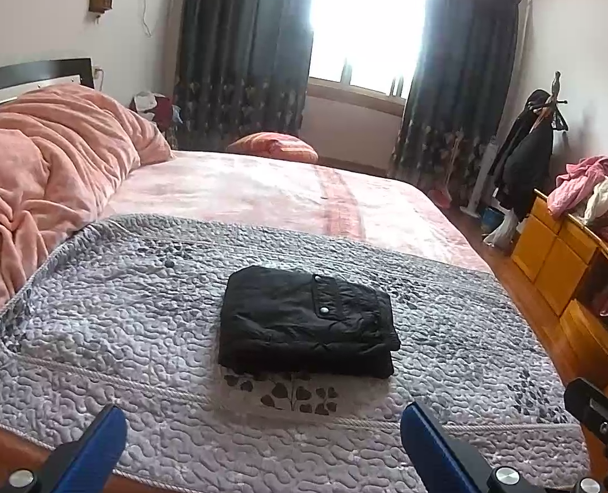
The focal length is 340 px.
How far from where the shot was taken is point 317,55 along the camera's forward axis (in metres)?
3.155

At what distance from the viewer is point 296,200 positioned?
1.317m

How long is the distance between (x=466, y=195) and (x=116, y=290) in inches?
150.59

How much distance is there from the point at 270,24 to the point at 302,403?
3383mm

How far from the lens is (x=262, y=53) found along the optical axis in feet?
9.730

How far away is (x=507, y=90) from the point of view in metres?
3.078

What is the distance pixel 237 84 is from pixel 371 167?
5.376ft

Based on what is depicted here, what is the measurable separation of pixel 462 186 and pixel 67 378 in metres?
3.975

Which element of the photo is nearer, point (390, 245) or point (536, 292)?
point (390, 245)

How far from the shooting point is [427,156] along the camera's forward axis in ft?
11.414

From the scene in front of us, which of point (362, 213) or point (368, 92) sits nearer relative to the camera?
point (362, 213)

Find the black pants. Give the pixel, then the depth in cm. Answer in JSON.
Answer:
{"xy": [306, 329], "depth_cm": 56.0}

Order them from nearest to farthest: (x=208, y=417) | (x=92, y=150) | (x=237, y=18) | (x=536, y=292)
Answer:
(x=208, y=417) < (x=92, y=150) < (x=536, y=292) < (x=237, y=18)

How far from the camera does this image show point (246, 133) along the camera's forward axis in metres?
3.335

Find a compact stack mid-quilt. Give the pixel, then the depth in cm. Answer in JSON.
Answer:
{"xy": [130, 318], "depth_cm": 59.1}

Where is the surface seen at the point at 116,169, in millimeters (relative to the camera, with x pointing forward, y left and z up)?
(1123, 686, 314)

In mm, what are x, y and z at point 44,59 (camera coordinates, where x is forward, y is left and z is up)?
(1219, 1294, 1092)

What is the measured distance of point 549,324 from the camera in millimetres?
1791

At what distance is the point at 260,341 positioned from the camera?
531 mm
